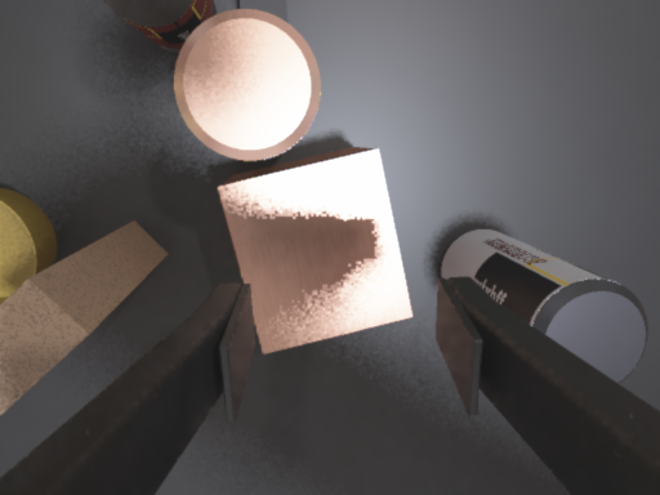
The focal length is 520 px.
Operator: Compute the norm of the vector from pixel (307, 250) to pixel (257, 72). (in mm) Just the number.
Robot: 92
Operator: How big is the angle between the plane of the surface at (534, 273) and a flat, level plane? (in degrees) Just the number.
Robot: 90
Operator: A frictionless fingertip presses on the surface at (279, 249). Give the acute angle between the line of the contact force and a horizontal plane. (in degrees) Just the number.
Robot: 90
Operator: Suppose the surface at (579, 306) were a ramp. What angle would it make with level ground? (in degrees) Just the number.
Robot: 0
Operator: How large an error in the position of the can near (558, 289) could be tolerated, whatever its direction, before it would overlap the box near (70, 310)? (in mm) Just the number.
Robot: 175
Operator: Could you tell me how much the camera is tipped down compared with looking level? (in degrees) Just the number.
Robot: 77
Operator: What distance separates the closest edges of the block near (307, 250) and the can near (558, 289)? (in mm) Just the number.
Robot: 39
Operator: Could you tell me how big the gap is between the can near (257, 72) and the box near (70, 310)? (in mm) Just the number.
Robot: 78
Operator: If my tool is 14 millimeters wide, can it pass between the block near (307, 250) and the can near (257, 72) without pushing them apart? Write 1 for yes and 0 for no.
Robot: 0
